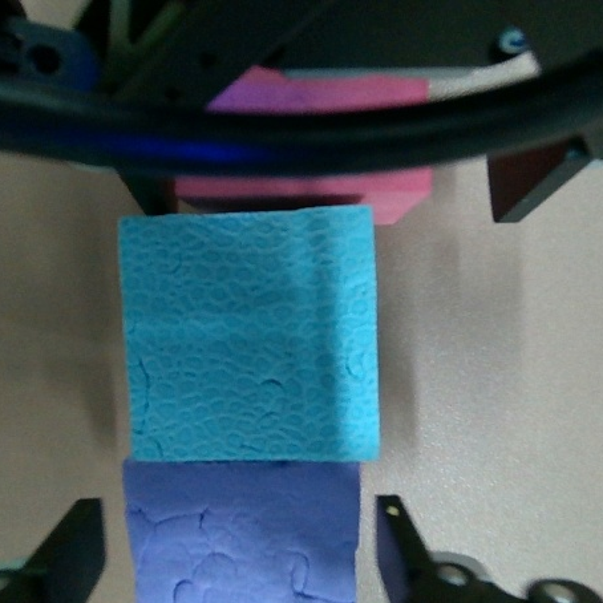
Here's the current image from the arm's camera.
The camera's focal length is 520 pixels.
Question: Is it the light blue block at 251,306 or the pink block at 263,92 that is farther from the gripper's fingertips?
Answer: the pink block

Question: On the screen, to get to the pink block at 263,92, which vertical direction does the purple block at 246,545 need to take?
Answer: up

